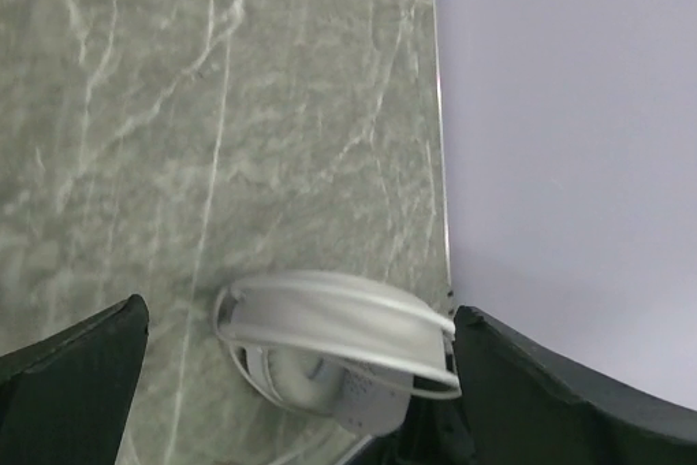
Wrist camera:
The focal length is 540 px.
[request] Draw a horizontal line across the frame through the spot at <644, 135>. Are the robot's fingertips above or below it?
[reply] below
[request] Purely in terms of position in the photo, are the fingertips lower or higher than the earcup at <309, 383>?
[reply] higher
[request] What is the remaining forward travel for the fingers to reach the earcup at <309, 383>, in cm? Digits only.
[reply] 11.4
